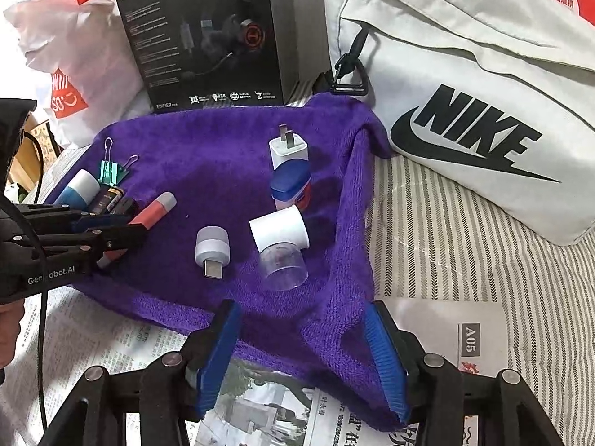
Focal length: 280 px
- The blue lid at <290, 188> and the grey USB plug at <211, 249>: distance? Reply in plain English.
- Around 6.3 cm, point to point.
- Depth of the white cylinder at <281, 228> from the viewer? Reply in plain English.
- About 16.2 cm.
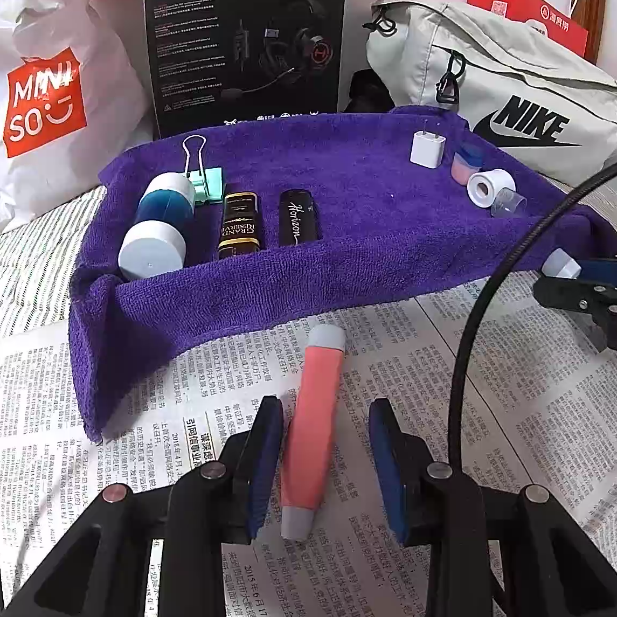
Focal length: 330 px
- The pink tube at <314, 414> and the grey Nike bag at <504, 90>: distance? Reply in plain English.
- Around 37.2 cm, point to point.
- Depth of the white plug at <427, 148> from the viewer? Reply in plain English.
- About 26.0 cm.
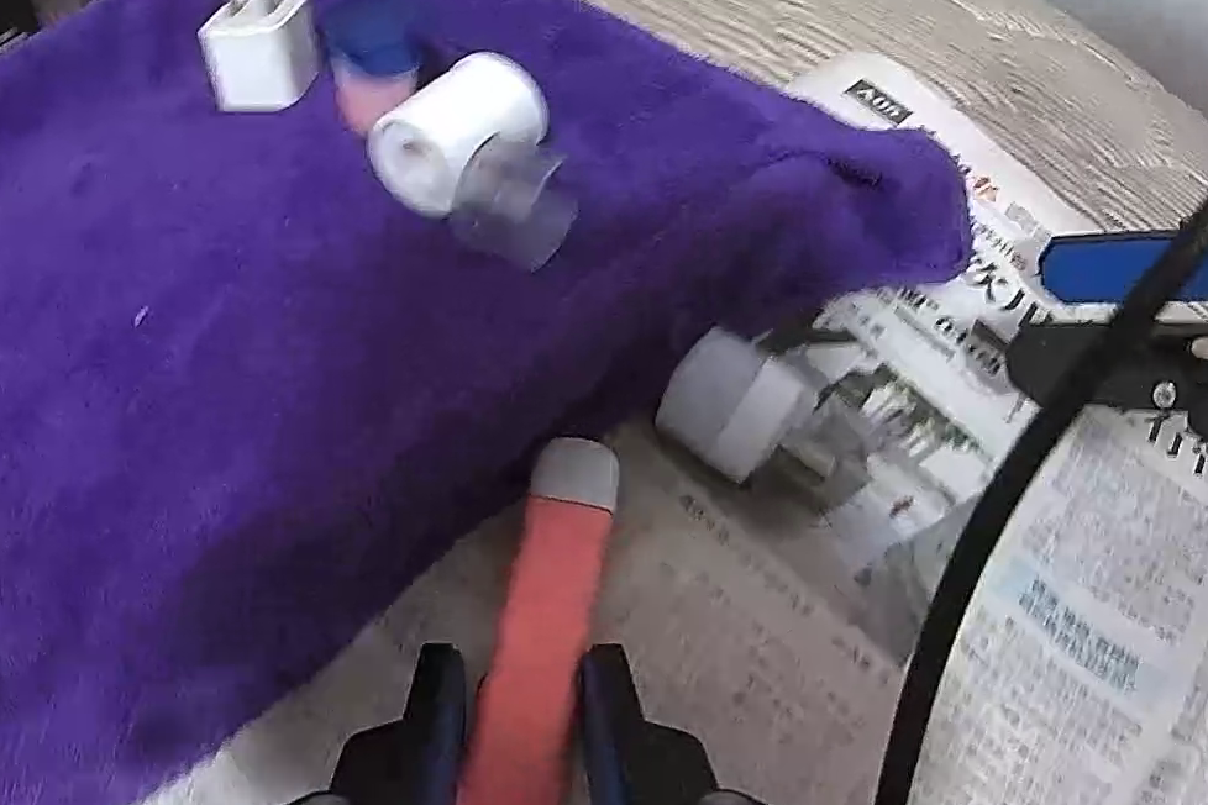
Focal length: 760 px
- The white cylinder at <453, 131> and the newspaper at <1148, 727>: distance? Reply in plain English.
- Around 20.0 cm, point to point.
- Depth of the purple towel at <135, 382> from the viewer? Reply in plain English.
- About 15.0 cm.
